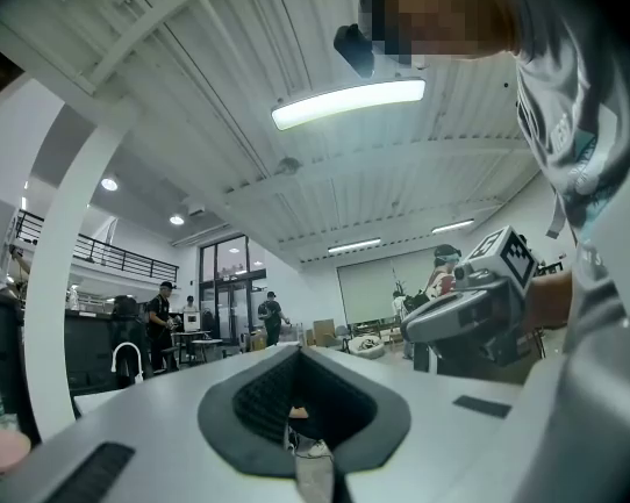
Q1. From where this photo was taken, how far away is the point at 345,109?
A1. 1.12 m

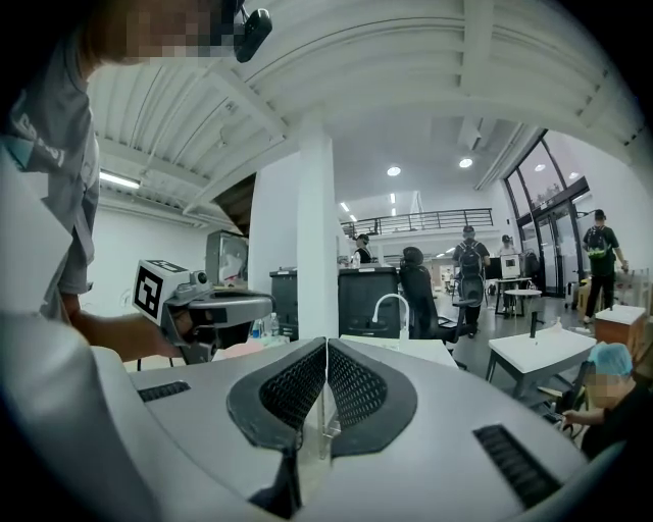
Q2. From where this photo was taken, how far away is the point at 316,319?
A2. 0.98 m

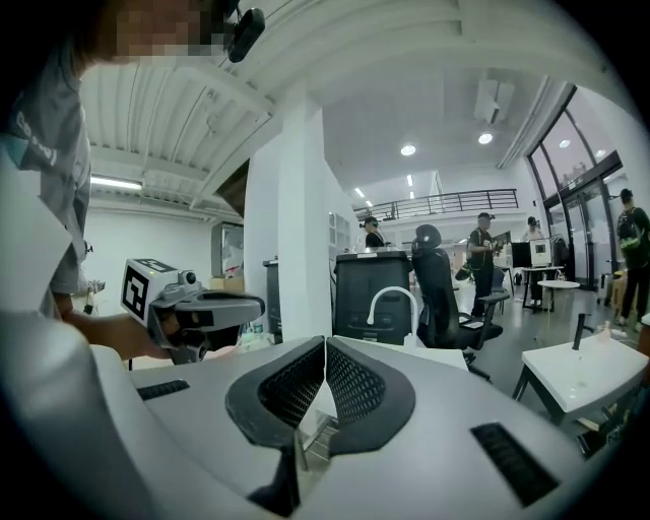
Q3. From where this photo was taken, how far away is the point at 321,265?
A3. 0.90 m

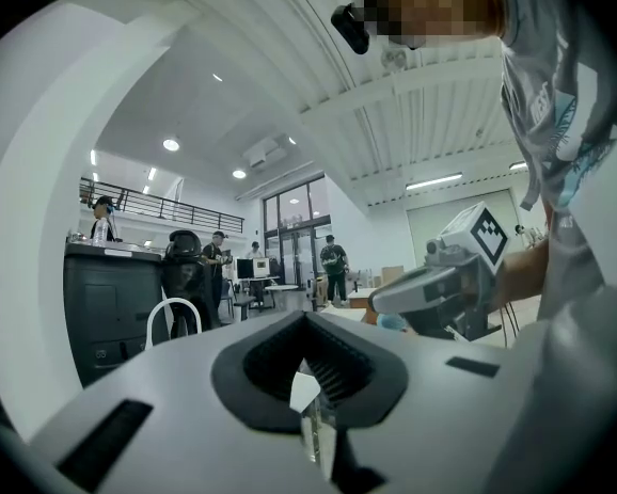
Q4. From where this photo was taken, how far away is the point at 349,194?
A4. 3.26 m

